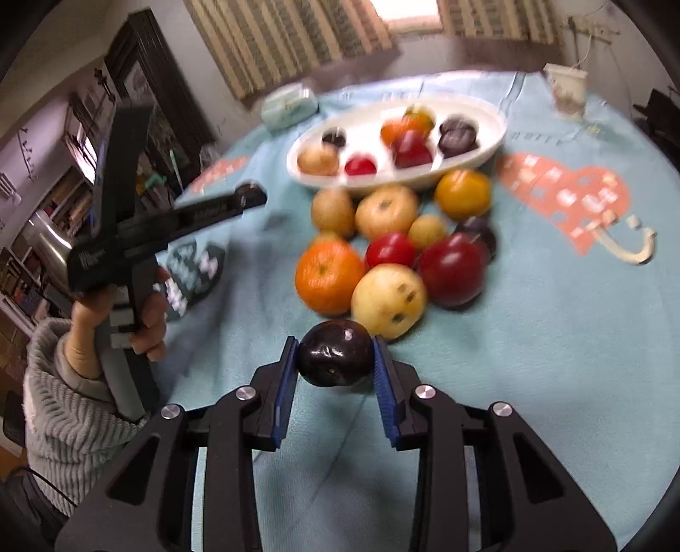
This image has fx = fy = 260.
- est. distance the surface at (480, 352) to the surface at (145, 287): 0.211 meters
- lens-to-surface at (193, 108) distance: 1.210 meters
- nearest to cam (the surface at (254, 131)|the surface at (145, 287)): the surface at (145, 287)
- depth of the surface at (480, 352): 0.119 meters
- the surface at (378, 111)/the surface at (184, 88) closer to camera: the surface at (378, 111)
- the surface at (447, 240) distance to camera: 0.130 meters
